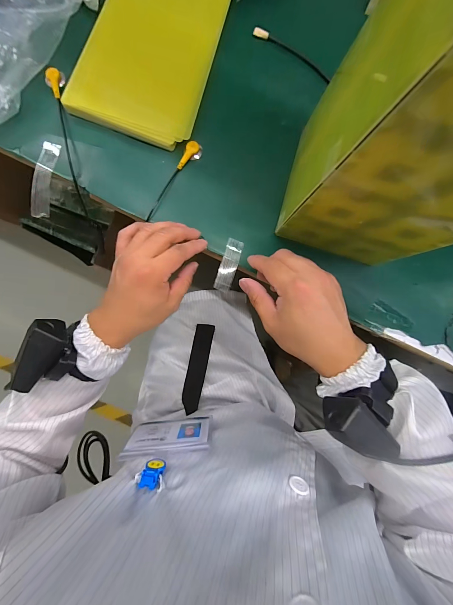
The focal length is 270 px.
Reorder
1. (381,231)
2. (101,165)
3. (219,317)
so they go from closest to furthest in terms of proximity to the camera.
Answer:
1. (381,231)
2. (101,165)
3. (219,317)

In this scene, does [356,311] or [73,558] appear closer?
[73,558]

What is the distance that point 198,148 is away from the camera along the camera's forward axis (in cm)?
33.2

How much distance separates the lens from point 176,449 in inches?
11.62

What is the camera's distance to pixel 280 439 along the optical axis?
14.07 inches

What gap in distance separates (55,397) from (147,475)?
133mm

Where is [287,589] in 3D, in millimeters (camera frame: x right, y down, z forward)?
(39, 179, 182)

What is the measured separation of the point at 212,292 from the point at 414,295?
1.020 ft

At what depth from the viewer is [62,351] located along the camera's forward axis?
264mm

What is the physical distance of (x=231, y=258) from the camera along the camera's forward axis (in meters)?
0.337

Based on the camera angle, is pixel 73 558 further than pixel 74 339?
No

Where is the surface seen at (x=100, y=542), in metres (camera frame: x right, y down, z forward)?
(-0.086, 0.161, 0.192)

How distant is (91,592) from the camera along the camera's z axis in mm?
169

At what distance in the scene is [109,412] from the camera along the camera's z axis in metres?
1.023

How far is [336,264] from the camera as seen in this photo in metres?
0.348

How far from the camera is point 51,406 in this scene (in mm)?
293

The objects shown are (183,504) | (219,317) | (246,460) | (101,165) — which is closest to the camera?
(183,504)

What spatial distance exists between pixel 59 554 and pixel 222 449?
0.522 ft

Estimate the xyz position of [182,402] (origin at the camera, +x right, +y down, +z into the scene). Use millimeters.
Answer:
(-72, 162, 456)

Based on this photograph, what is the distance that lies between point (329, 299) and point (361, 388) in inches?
3.16

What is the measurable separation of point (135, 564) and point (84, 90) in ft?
1.525

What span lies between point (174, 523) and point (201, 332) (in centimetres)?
28.8

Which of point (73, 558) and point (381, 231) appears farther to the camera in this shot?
point (381, 231)
